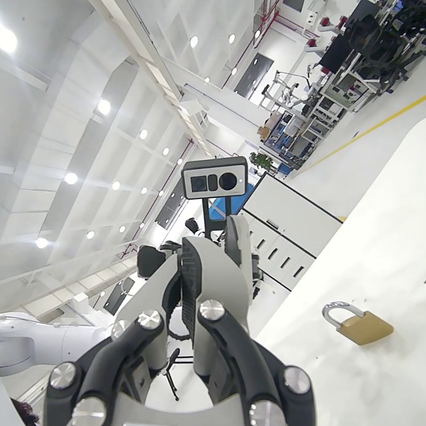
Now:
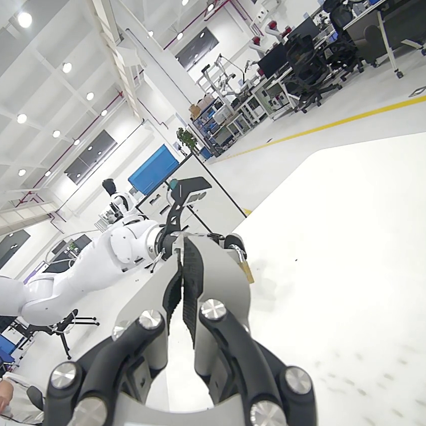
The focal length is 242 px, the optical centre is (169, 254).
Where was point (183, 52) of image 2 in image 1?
[240, 84]
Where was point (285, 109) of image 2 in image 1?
[365, 96]
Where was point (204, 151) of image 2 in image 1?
[282, 168]
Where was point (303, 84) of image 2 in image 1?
[379, 65]
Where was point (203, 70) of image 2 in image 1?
[263, 91]
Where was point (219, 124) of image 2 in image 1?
[292, 136]
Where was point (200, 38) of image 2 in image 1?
[254, 65]
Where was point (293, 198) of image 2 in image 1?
[402, 188]
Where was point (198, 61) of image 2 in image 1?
[257, 86]
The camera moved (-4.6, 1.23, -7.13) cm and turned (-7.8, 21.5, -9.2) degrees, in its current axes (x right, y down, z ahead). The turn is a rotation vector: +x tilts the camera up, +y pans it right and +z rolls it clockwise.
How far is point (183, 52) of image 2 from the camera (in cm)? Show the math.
In image 1: (240, 84)
Lens distortion: too large to triangulate
Estimated depth ≈ 590.0 cm
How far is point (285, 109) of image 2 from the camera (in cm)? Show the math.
In image 1: (365, 96)
Lens distortion: too large to triangulate
Estimated depth ≈ 511.2 cm
